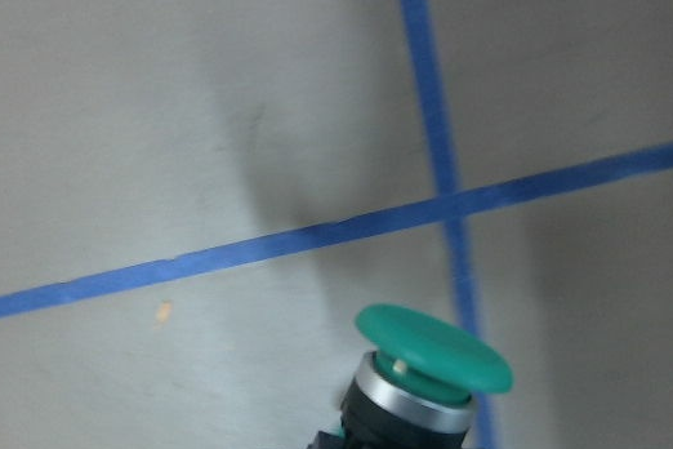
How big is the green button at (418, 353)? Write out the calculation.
True size ≈ 3.7 cm
Edge pixels: (359, 328), (505, 391)
Size in the image = √((505 - 359)² + (391 - 328)²) = 159 px
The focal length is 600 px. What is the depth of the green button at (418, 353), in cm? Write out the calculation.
Depth = focal length × true size / size in the image = 600 × 3.7 / 159 = 14.0 cm
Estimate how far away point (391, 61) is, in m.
0.231
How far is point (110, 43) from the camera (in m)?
0.235
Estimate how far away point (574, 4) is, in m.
0.222
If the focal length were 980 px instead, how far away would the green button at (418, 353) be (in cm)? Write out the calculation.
Depth = focal length × true size / size in the image = 980 × 3.7 / 159 = 22.8 cm
